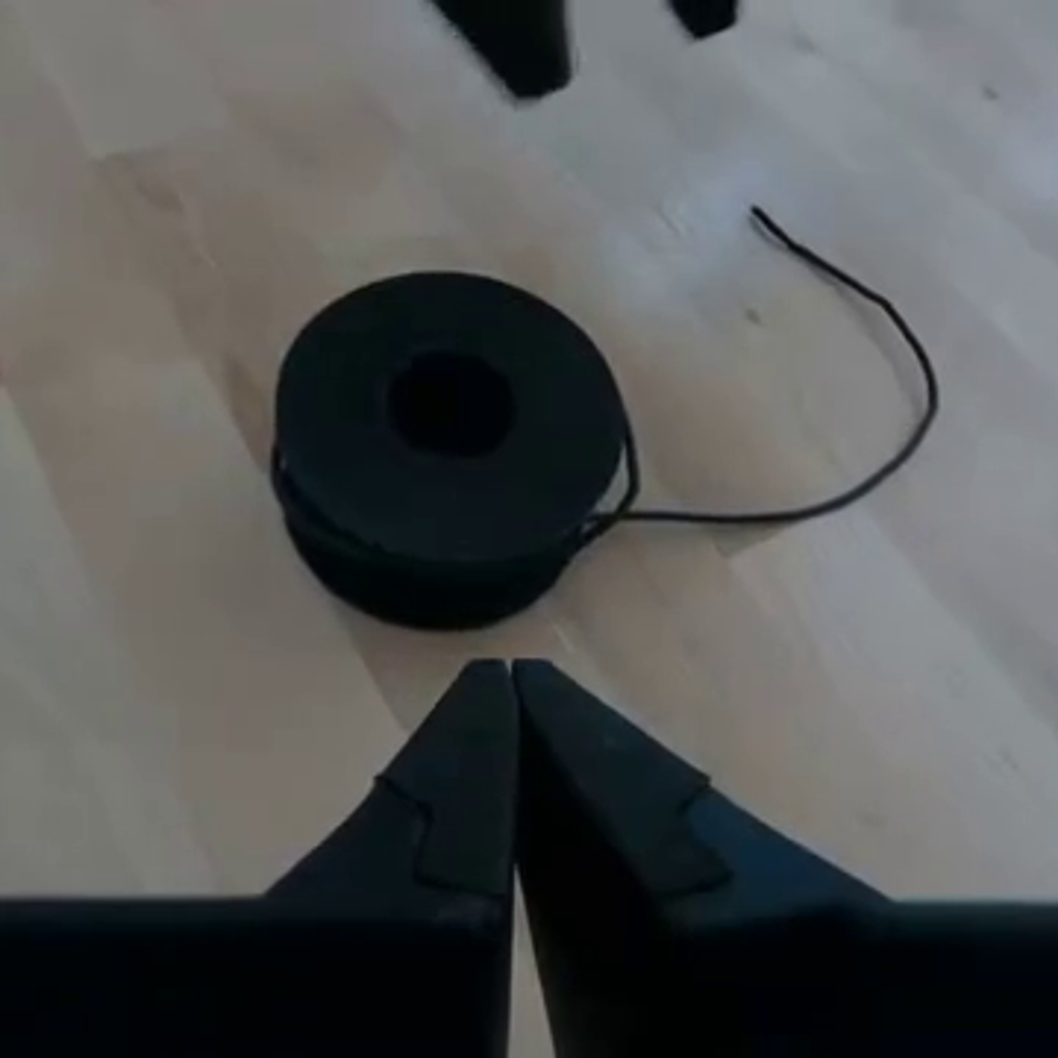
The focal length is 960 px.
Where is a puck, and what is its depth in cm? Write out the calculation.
Location: (448, 442)
Endpoints: (434, 628), (460, 273)
Size in the image = √((460 - 434)² + (628 - 273)²) = 356 px
True size ≈ 7.5 cm
Depth = focal length · true size / size in the image = 960 · 7.5 / 356 = 20.2 cm
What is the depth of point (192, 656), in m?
0.189
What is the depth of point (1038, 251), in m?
0.298
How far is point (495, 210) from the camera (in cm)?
27.1
